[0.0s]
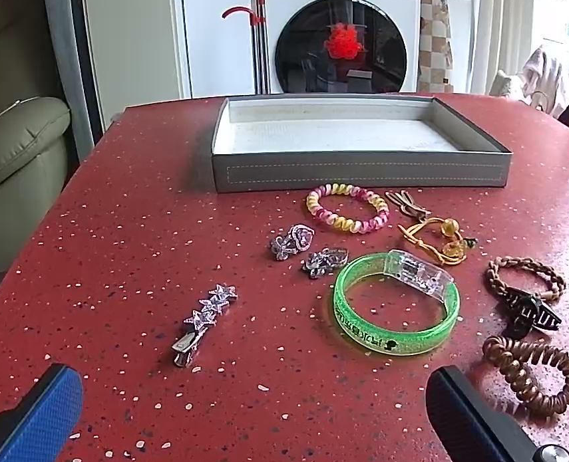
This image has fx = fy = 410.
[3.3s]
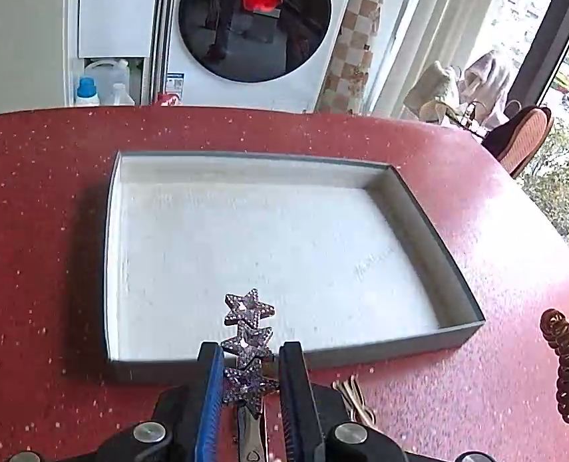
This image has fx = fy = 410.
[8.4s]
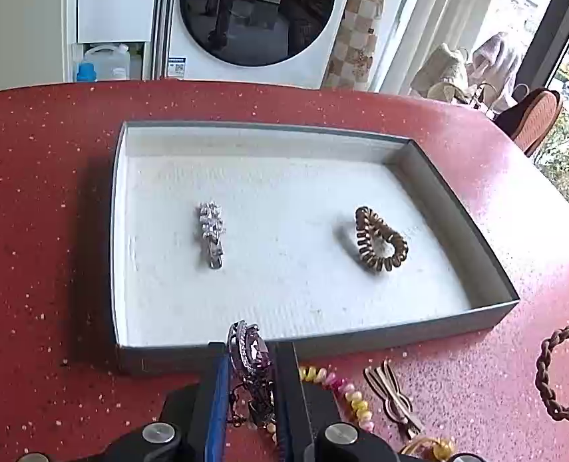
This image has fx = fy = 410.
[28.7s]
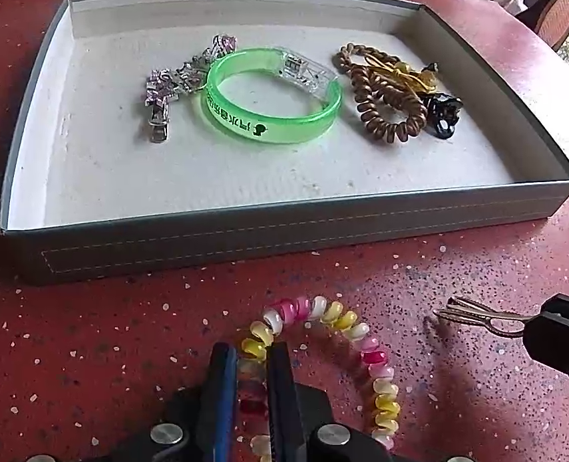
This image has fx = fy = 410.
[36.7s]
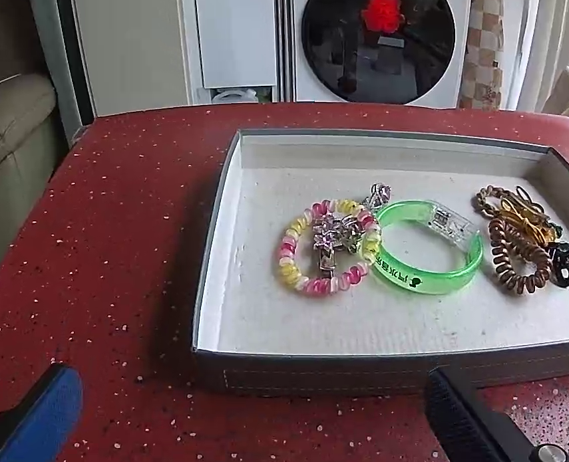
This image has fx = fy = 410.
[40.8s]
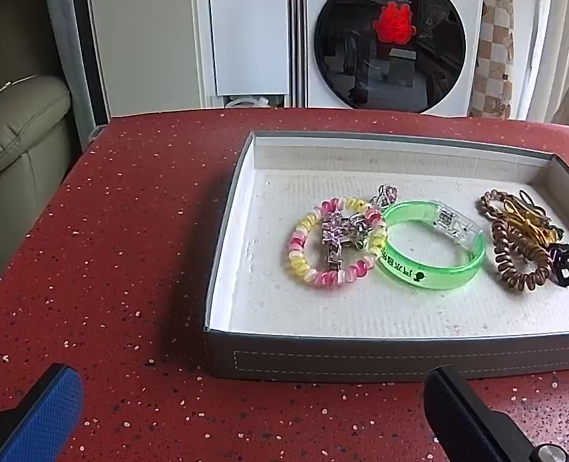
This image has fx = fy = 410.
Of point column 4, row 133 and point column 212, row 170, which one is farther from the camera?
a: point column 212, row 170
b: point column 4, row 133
b
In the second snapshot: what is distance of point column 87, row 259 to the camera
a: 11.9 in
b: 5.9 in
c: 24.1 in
a
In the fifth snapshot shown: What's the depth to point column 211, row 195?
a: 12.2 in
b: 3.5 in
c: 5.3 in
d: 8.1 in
a
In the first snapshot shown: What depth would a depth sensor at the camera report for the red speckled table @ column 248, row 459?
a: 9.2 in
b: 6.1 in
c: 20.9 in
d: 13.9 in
b
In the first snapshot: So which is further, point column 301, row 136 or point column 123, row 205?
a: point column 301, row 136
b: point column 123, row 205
a
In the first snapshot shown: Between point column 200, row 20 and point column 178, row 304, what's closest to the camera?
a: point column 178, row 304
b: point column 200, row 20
a
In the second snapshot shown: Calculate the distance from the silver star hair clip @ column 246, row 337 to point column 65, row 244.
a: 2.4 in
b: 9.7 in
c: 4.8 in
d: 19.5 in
b
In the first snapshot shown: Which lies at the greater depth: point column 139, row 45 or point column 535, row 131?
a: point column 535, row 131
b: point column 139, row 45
b
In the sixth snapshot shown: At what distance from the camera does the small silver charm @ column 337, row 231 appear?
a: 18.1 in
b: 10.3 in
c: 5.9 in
b
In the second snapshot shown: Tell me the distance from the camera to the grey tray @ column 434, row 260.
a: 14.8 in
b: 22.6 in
a
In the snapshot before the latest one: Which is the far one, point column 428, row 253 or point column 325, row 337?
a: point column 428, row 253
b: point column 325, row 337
a
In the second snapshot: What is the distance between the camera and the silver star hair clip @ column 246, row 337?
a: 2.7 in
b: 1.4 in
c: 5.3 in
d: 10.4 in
c
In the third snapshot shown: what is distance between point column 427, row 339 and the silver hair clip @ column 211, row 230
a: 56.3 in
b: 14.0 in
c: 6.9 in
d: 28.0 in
c
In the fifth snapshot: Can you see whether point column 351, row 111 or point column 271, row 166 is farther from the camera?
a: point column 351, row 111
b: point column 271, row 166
a
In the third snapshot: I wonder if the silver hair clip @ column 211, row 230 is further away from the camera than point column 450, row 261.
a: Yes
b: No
b
